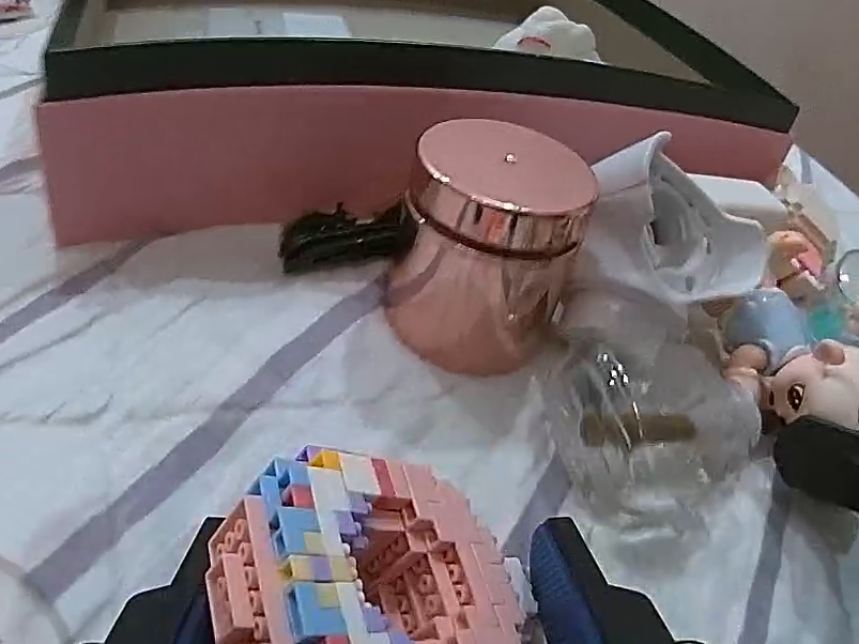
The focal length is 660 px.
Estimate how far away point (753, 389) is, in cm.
16.1
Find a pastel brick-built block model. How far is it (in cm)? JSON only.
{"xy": [365, 608], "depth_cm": 8.7}
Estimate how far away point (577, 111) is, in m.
0.20
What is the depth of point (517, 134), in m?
0.16
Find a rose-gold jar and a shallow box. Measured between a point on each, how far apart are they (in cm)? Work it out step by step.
Rose-gold jar: pixel (495, 198), depth ~ 13.8 cm
Shallow box: pixel (240, 62), depth ~ 15.5 cm
Gap across the image ~ 7.4 cm
Depth gap = 15.5 - 13.8 = 1.7 cm
Distance = sqrt(gap across the image**2 + depth gap**2) = sqrt(7.4**2 + 1.7**2) = 7.6 cm
